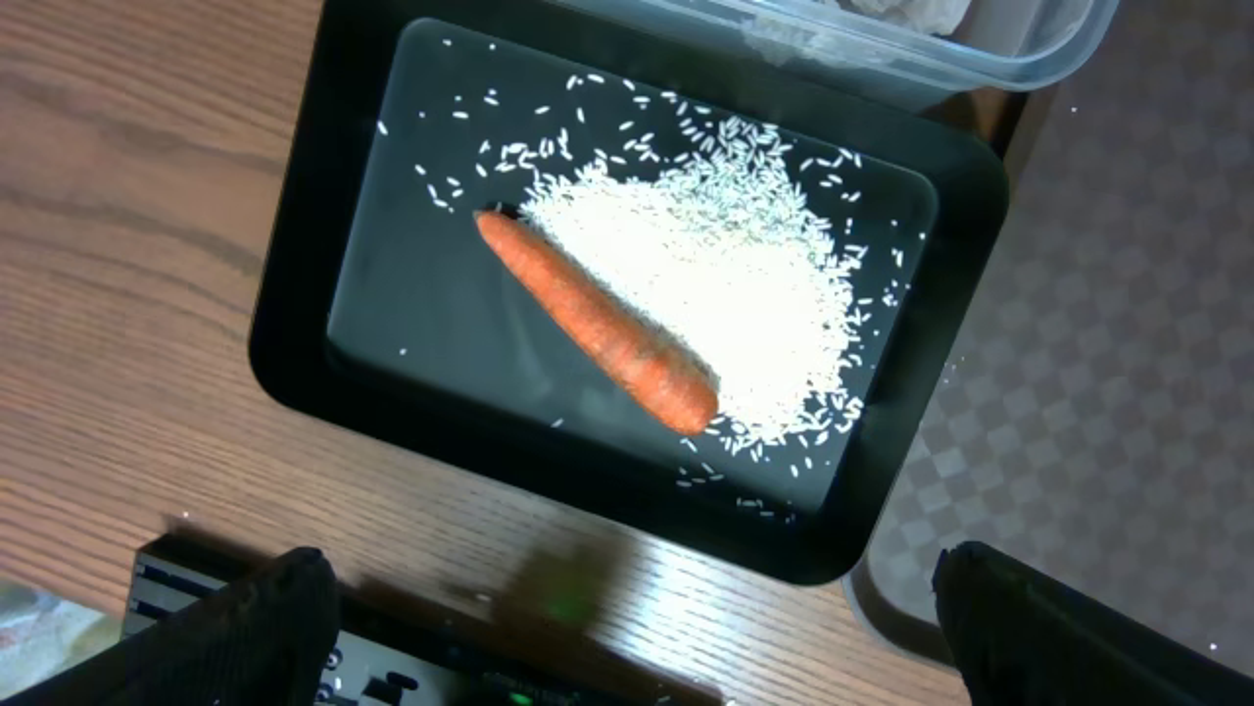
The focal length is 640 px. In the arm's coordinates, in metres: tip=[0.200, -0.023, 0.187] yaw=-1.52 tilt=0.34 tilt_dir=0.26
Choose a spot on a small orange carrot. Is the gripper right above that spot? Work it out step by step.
Small orange carrot: pixel (641, 361)
Where the gripper would land: (659, 383)
Offset right in the image ≈ -0.008 m
Offset up in the image ≈ 0.009 m
Image right, in the arm's axes = (cos(yaw), sin(yaw)) = (cos(-1.52), sin(-1.52)) = (0.051, -0.999)
Image up, in the arm's axes = (-sin(yaw), cos(yaw)) = (0.999, 0.051)
Move = offset right × image right + offset up × image up = -0.008 × (0.051, -0.999) + 0.009 × (0.999, 0.051) = (0.009, 0.008) m
New position = tip + move = (0.200, -0.023) + (0.009, 0.008) = (0.209, -0.015) m
Distance to move = √(0.009² + 0.008²) = 0.012 m
Lined up (within 0.02 m)? 0.012 < 0.02, so yes
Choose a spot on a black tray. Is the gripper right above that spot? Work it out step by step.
Black tray: pixel (385, 283)
Where the gripper would land: (659, 383)
Offset right in the image ≈ -0.130 m
Offset up in the image ≈ 0.041 m
Image right, in the arm's axes = (cos(yaw), sin(yaw)) = (cos(-1.52), sin(-1.52)) = (0.051, -0.999)
Image up, in the arm's axes = (-sin(yaw), cos(yaw)) = (0.999, 0.051)
Move = offset right × image right + offset up × image up = -0.130 × (0.051, -0.999) + 0.041 × (0.999, 0.051) = (0.034, 0.132) m
New position = tip + move = (0.200, -0.023) + (0.034, 0.132) = (0.234, 0.109) m
Distance to move = √(0.034² + 0.132²) = 0.136 m
Lined up (within 0.02 m)? 0.136 ≥ 0.02, so no
